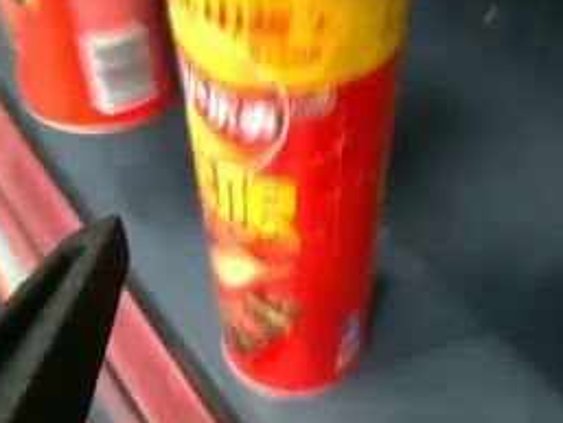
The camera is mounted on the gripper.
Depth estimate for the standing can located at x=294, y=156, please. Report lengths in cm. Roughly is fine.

20 cm.

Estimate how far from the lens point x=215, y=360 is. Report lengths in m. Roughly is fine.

0.33 m.

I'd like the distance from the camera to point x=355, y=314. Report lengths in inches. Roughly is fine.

11 in.

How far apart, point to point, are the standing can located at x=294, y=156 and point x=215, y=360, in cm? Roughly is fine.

16 cm.

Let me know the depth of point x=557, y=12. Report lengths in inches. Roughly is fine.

18 in.

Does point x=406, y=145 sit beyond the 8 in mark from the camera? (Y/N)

Y.

